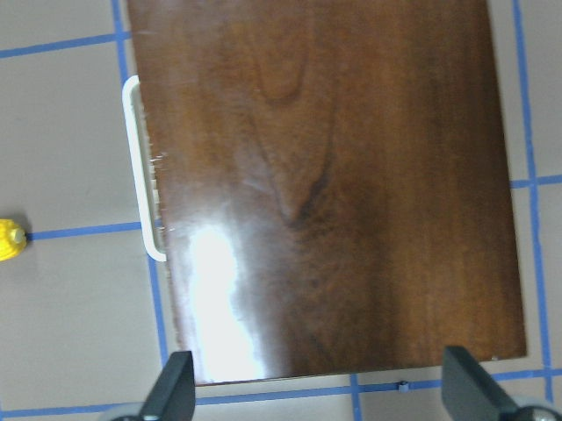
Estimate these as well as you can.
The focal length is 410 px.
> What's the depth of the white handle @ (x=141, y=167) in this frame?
38.4cm
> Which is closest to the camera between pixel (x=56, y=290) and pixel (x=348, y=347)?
pixel (x=348, y=347)
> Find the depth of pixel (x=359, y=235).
29.9cm
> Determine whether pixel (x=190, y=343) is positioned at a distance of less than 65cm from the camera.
yep
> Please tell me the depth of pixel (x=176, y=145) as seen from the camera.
30.2cm
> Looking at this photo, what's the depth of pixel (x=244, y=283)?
30.6cm
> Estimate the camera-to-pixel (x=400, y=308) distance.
30.1cm
